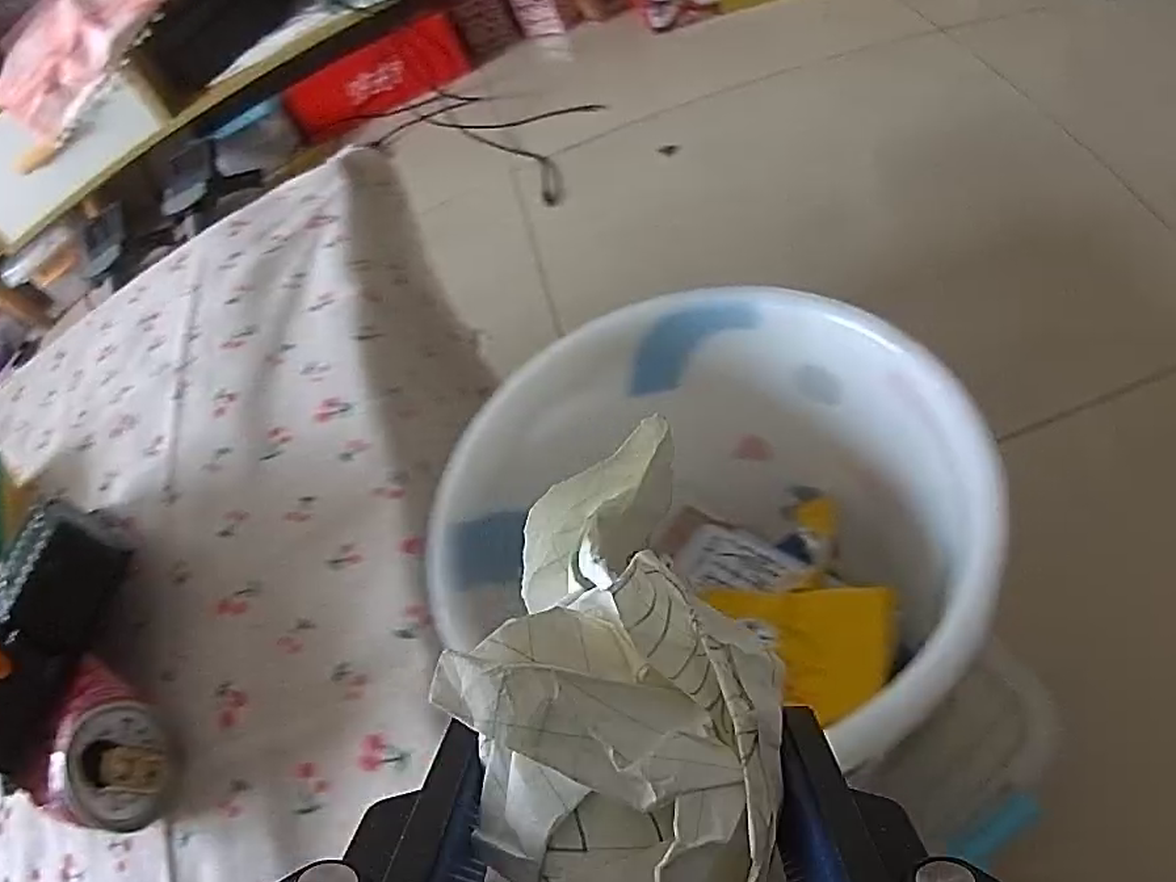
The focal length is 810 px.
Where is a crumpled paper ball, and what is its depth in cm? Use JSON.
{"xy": [633, 757], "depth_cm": 9.5}
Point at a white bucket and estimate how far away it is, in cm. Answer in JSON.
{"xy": [948, 442], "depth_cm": 25.3}
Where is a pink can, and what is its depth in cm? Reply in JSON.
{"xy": [108, 757], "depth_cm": 21.9}
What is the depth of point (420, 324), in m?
0.39
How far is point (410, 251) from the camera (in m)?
0.44
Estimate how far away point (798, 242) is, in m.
0.72
